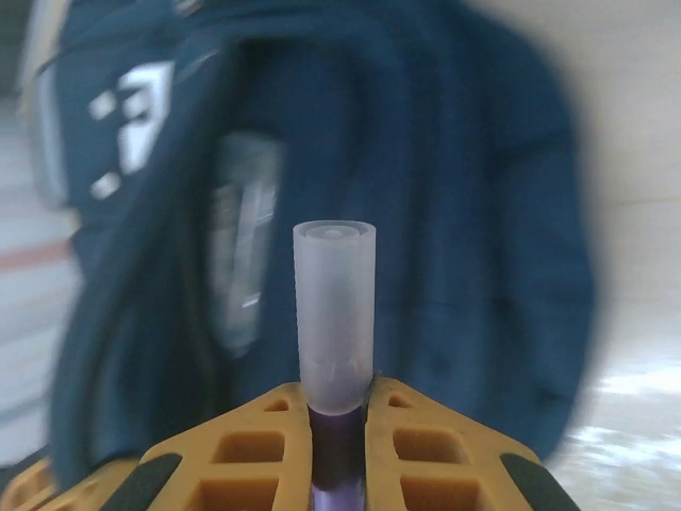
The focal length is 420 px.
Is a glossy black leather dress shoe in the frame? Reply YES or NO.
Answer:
NO.
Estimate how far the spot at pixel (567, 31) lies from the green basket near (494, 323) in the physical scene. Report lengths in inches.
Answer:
I can't tell, because I don't see any green basket.
